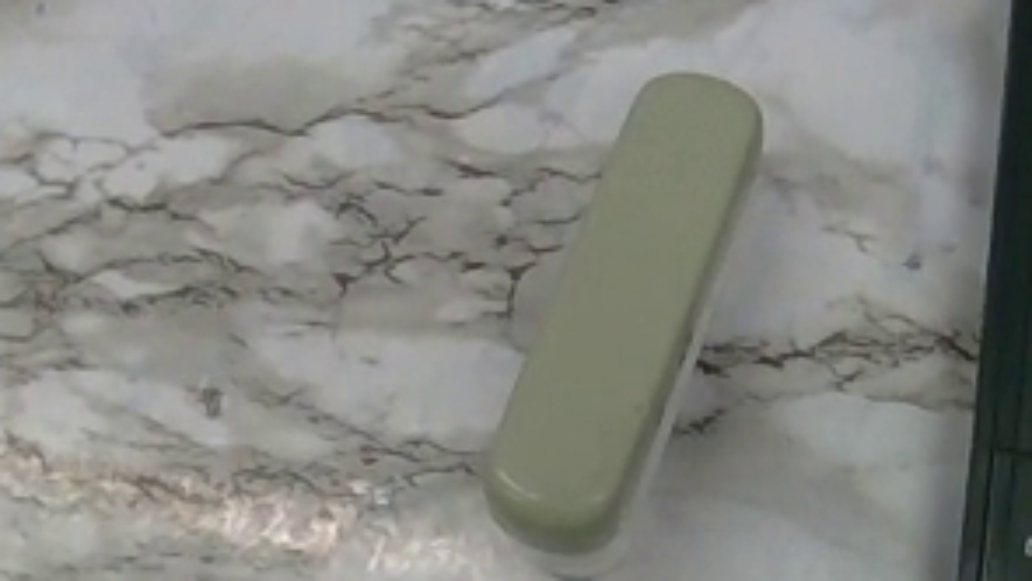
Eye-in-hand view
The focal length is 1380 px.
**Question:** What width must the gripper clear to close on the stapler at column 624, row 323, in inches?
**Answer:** roughly 1.2 in

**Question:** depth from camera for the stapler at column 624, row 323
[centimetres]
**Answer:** Roughly 26.9 cm.

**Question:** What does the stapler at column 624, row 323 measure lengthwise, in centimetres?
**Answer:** around 10.5 cm

